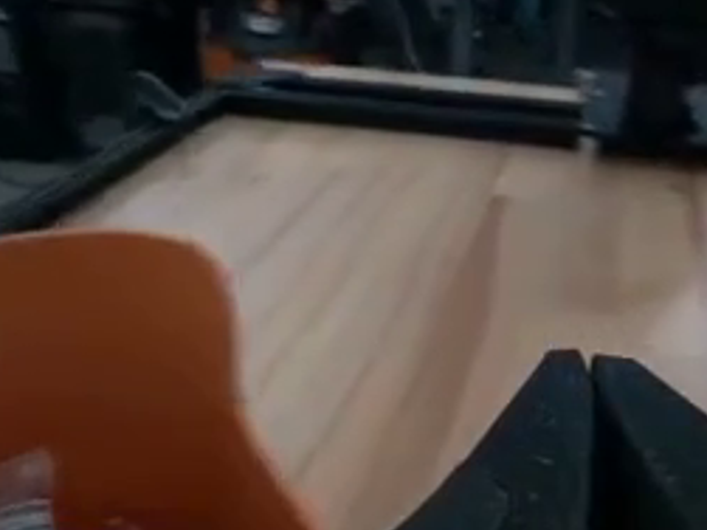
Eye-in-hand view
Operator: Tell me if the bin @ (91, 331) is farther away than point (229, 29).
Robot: No.
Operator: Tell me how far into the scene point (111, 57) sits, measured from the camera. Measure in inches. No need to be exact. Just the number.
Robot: 110
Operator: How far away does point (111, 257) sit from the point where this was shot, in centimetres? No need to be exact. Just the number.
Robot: 29
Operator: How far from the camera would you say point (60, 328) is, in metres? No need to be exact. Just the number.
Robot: 0.29
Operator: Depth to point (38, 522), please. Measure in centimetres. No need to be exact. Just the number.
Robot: 27
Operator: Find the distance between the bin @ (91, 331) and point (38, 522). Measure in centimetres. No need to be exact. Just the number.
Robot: 6
